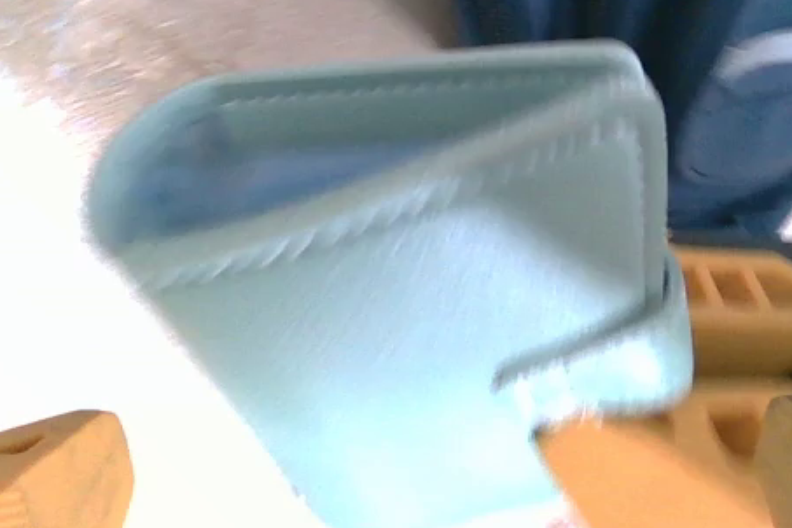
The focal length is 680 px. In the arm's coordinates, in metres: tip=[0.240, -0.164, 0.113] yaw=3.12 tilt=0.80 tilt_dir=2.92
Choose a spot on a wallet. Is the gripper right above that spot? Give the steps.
Wallet: at (402, 292)
Where the gripper would land: (416, 414)
Offset right in the picture ≈ -0.003 m
Offset up in the picture ≈ 0.027 m
Picture right, in the arm's axes = (cos(yaw), sin(yaw)) = (cos(3.12), sin(3.12)) = (-1.000, 0.022)
Picture up, in the arm's axes = (-sin(yaw), cos(yaw)) = (-0.022, -1.000)
Move = offset right × picture right + offset up × picture up = -0.003 × (-1.000, 0.022) + 0.027 × (-0.022, -1.000) = (0.002, -0.027) m
Target = tip + move = (0.240, -0.164) + (0.002, -0.027) = (0.242, -0.191) m
Distance to move = √(0.002² + (-0.027)²) = 0.027 m
Lined up (within 0.02 m)? 0.027 ≥ 0.02, so no
